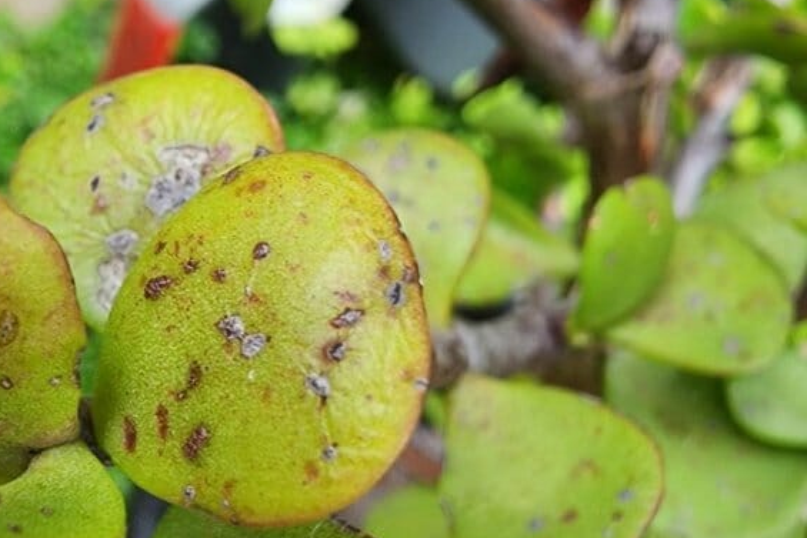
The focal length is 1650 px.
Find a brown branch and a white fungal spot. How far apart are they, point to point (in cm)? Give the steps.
Brown branch: at (539, 37), depth ≈ 31.1 cm
White fungal spot: at (177, 177), depth ≈ 21.9 cm
Offset across the image ≈ 7.5 cm
Depth offset = 31.1 - 21.9 = 9.2 cm
Distance = √(offset across the image² + depth offset²) = √(7.5² + 9.2²) = 11.9 cm
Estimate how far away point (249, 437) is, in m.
0.192
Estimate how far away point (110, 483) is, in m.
0.203
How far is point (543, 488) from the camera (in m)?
0.244
